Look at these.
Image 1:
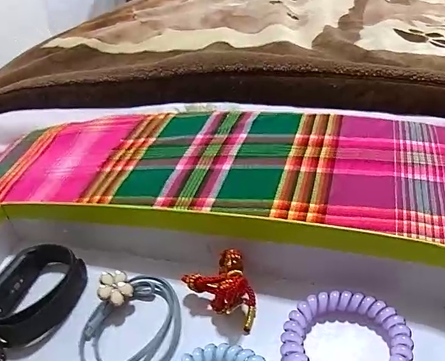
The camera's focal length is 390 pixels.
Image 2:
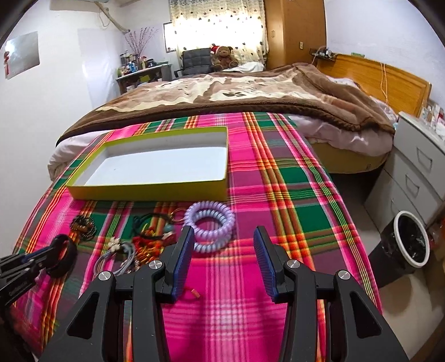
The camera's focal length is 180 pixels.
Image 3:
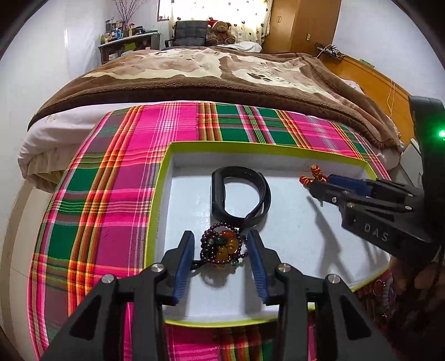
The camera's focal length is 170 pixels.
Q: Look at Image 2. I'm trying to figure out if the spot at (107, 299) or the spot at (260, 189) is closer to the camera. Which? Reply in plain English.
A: The spot at (107, 299) is nearer.
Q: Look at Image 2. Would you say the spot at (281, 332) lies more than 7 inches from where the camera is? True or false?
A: false
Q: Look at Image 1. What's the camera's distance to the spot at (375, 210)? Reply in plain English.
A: 8.1 inches.
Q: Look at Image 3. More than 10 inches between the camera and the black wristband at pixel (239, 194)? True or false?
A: false
